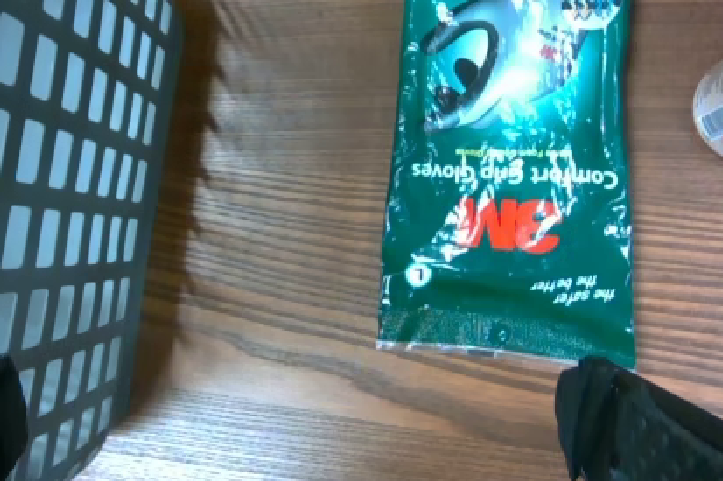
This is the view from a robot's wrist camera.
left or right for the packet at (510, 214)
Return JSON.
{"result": "right"}

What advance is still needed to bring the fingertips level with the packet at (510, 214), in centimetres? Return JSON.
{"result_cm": 22.0}

